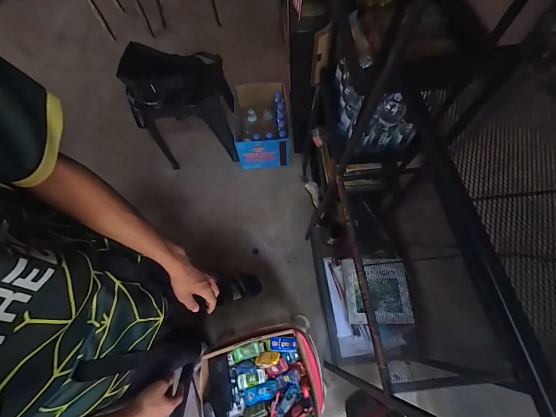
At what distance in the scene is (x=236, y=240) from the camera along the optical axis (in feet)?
4.843

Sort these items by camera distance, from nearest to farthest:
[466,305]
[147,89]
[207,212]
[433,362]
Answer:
1. [466,305]
2. [433,362]
3. [147,89]
4. [207,212]

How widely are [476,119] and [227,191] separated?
1.279m

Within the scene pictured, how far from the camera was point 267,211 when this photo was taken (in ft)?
4.998

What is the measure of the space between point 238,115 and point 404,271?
52.93 inches

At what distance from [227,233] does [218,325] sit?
0.521 m

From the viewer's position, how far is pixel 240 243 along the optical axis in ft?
4.779

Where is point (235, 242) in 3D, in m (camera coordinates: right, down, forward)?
(-0.236, 0.192, 1.467)

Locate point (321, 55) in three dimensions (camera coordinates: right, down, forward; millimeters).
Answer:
(151, -538, 921)

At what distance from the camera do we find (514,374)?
0.559 metres

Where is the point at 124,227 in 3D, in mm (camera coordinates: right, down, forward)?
(-238, 29, 407)

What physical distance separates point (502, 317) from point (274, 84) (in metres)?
1.440

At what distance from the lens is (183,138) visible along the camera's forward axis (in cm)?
166.2

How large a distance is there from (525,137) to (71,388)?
0.878m

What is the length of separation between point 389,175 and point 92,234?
3.351 ft

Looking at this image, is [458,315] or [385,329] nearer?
[458,315]

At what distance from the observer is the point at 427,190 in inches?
34.74

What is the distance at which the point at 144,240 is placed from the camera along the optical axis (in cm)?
42.8

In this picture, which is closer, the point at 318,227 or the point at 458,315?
the point at 458,315

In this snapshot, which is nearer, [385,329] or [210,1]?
[385,329]

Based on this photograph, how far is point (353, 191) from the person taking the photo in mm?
1138

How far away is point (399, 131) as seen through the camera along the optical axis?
81.4cm

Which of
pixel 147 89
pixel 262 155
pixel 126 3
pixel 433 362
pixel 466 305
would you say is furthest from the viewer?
pixel 126 3
